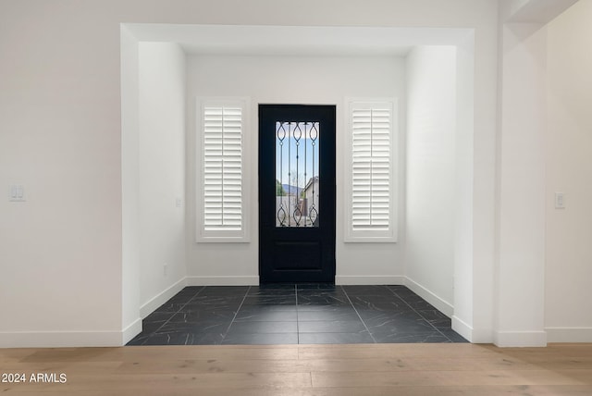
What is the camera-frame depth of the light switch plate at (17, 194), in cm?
293.9
